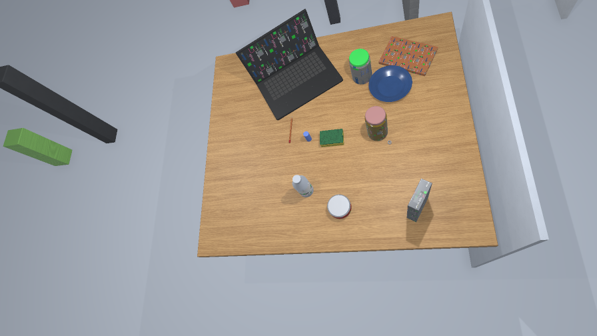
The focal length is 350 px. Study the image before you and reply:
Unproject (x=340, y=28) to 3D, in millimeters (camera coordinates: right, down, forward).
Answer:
(308, -1031, 2585)

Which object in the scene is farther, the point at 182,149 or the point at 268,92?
the point at 182,149

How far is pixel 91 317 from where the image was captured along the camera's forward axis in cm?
233.0

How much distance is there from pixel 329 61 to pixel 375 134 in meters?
0.433

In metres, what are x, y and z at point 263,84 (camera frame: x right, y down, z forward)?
(-0.156, -0.372, 1.557)

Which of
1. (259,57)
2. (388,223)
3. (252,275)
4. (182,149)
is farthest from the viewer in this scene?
(182,149)

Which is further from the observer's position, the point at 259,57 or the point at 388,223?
the point at 259,57

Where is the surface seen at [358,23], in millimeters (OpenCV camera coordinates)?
(440, -1053, 2555)

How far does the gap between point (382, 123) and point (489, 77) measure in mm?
414

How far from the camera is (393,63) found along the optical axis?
141.7 cm

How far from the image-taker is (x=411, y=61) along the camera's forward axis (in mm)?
1398

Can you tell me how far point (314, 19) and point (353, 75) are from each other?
1499mm

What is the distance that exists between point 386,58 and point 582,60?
1.449 meters

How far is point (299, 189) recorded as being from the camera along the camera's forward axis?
4.091 feet

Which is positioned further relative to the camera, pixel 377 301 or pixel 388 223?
pixel 377 301

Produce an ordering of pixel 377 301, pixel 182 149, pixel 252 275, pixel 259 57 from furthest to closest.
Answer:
1. pixel 182 149
2. pixel 252 275
3. pixel 377 301
4. pixel 259 57

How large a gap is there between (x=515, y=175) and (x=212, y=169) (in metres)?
1.117

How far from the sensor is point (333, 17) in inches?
100.09

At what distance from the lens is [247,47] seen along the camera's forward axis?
1397mm

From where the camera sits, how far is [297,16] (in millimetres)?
1386

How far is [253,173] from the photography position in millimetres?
1435

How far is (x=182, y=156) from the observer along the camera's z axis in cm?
257.3

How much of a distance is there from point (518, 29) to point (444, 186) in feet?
5.356
